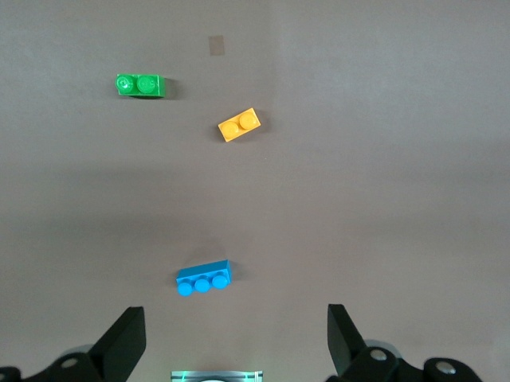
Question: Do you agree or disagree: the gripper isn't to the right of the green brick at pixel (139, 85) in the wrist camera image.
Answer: disagree

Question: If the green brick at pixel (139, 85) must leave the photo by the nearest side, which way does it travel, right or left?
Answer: left

